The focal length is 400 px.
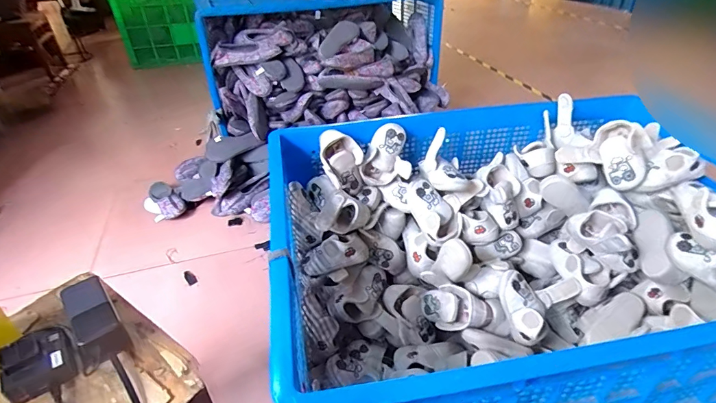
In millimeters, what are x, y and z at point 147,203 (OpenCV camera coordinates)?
(-865, 10, 1628)

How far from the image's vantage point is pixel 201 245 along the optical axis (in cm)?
150.3

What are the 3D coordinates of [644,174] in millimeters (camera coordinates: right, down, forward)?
(583, -55, 806)

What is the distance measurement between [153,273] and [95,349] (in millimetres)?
857

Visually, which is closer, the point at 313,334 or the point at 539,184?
the point at 313,334

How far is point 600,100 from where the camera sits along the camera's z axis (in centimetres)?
102.3

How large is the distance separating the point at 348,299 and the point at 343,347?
0.404 feet

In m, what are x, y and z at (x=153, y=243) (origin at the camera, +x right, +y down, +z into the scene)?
(-0.789, 0.163, 1.526)

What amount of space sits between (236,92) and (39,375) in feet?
4.28

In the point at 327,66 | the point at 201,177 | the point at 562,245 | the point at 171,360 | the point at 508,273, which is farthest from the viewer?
the point at 201,177

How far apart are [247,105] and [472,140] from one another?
95.8 centimetres

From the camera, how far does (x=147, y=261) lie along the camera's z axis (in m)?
1.50

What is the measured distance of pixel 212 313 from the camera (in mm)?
1162

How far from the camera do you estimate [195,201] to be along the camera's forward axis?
1.53m

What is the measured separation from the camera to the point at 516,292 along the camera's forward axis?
77.1cm

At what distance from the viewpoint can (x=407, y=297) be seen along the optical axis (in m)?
0.88

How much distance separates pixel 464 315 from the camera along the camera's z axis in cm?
79.6

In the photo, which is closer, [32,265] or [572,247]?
[572,247]

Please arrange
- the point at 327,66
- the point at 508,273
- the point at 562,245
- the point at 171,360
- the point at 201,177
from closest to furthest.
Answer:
the point at 171,360, the point at 508,273, the point at 562,245, the point at 327,66, the point at 201,177

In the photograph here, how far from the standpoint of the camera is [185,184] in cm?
168.9

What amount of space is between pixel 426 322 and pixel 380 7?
149.4cm

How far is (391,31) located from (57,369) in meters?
1.79
